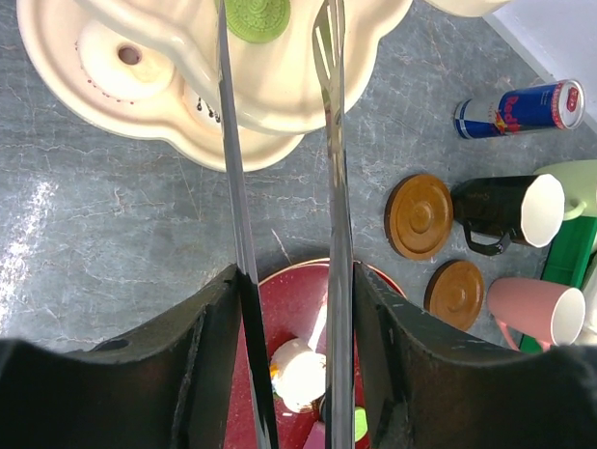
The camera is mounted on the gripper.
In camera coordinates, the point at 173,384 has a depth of 2.7 in.
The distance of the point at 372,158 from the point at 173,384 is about 16.0 in.
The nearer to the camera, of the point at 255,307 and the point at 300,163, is the point at 255,307.
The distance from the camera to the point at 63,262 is 12.2 in.
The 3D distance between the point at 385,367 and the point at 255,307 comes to 2.2 in.
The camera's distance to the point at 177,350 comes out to 2.8 in.
